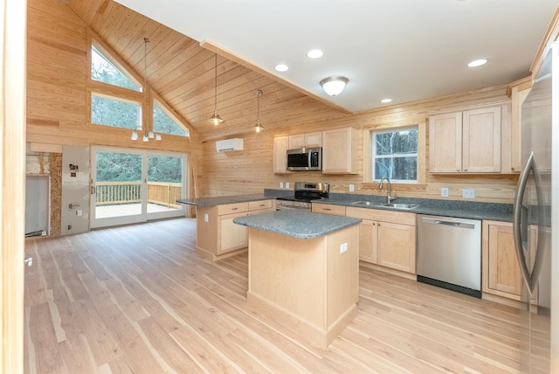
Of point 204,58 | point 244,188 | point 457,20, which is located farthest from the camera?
point 244,188

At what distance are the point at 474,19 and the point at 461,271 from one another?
2.45 metres

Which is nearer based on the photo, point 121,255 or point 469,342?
point 469,342

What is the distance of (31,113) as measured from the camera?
15.8 ft

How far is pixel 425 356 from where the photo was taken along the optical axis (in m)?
1.82

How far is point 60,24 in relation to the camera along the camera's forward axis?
5137 millimetres

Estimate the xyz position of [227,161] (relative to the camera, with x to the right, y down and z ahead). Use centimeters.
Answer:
(-145, -72, 682)

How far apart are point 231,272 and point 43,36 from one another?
610 cm

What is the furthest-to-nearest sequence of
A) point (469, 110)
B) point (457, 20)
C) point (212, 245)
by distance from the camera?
1. point (212, 245)
2. point (469, 110)
3. point (457, 20)

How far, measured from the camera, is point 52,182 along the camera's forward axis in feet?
16.8

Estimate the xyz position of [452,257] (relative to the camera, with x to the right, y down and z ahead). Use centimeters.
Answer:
(198, 80, 280)

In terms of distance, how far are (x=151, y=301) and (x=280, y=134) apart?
389 cm

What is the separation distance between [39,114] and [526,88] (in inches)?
302

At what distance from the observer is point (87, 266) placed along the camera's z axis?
3.53 m

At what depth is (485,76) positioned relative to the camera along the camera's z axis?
9.05 ft

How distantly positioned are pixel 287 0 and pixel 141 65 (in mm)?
5660

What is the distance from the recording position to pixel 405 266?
10.4ft

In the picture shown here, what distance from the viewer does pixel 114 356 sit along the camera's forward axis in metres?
1.80

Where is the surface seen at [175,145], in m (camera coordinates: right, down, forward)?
(-2.97, -1.19, 7.03)

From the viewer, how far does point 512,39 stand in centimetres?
204

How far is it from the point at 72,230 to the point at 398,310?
21.0 feet

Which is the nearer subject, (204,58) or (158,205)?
(204,58)
